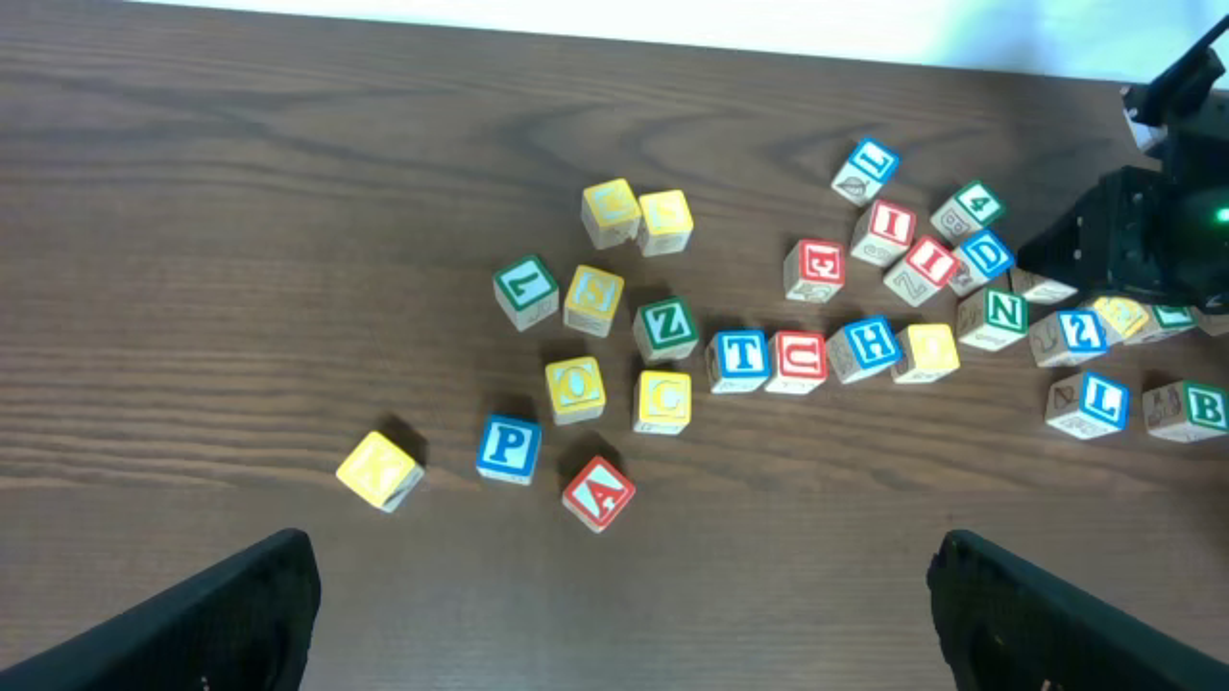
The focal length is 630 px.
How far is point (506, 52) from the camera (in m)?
0.476
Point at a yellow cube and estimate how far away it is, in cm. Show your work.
Position in the image: (573, 375)
Edge pixels: (570, 359), (582, 419)
Size in pixels = sqrt((582 - 570)**2 + (419 - 359)**2) = 61 px
True size ~ 3.5 cm
Depth = focal length * true size / size in pixels = 630 * 3.5 / 61 = 36.1 cm
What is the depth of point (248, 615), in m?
0.079
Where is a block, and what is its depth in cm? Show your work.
Position in the image: (381, 473)
Edge pixels: (354, 451), (406, 495)
Size in pixels = sqrt((406 - 354)**2 + (495 - 451)**2) = 68 px
True size ~ 3.6 cm
Depth = focal length * true size / size in pixels = 630 * 3.6 / 68 = 33.4 cm
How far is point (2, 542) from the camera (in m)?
0.325
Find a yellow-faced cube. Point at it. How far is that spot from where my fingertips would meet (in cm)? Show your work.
Where the fingertips would meet: pixel (612, 567), depth ~ 9.5 cm
Yellow-faced cube: pixel (663, 386), depth ~ 36.2 cm
Forward = object depth - fingertip depth = 36.2 - 9.5 = 26.7 cm
Right of the fingertips ~ 2.7 cm
Down from the fingertips ~ -1.0 cm
Straight-line distance = sqrt(forward**2 + right**2 + down**2) = sqrt(26.7**2 + 2.7**2 + (-1.0)**2) = 26.9 cm
